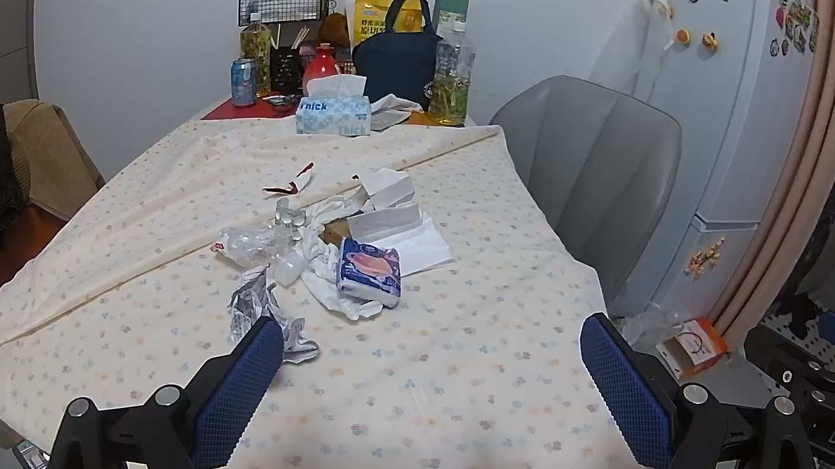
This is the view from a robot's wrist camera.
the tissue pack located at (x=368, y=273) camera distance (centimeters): 31
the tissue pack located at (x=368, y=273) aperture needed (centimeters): 6
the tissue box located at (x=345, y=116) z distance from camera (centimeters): 63
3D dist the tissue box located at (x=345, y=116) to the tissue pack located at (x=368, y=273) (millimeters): 399
